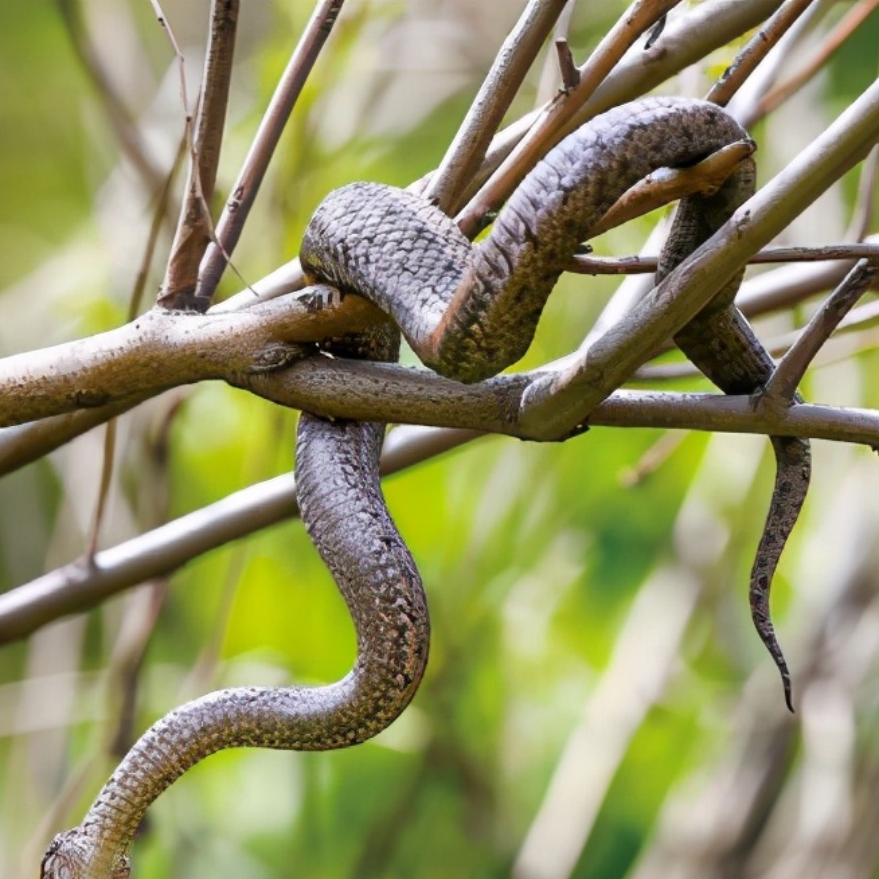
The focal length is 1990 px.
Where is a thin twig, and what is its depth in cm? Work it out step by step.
Pixel: (131, 312)
Opposite edges: (88, 561), (179, 148)
Size in pixels = sqrt((179 - 88)**2 + (561 - 148)**2) = 423 px
True size ~ 12.5 cm
Depth = focal length * true size / size in pixels = 1990 * 12.5 / 423 = 58.8 cm
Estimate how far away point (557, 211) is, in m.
0.411
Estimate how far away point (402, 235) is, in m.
0.452
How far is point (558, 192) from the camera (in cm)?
41.0
